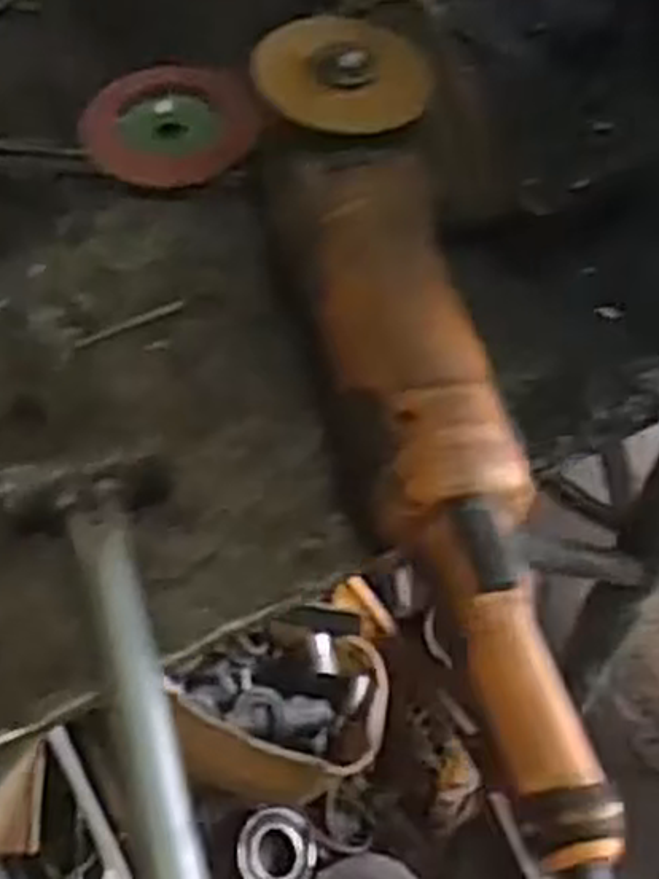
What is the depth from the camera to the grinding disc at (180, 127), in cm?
64.1
